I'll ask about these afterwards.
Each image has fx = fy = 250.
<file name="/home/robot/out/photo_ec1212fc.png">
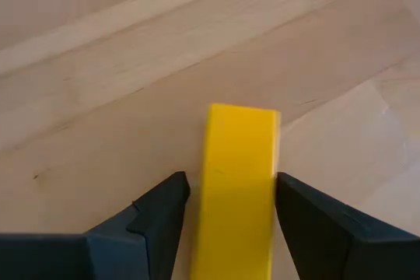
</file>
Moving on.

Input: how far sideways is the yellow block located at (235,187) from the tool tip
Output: right: 0.2 centimeters
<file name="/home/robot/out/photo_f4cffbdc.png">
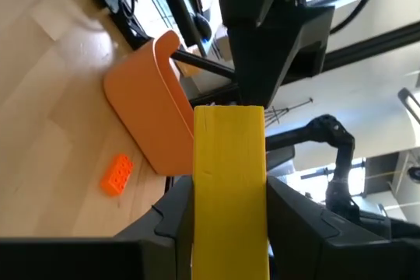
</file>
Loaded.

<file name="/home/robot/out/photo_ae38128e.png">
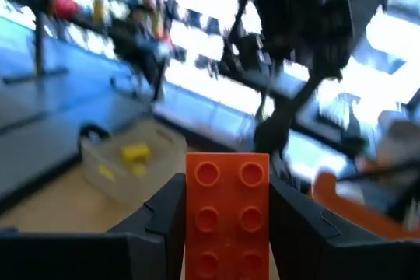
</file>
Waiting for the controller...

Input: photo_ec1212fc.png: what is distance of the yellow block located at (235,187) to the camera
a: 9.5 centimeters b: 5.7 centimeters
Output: a
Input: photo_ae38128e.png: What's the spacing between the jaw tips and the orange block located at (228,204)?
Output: 2.0 centimeters
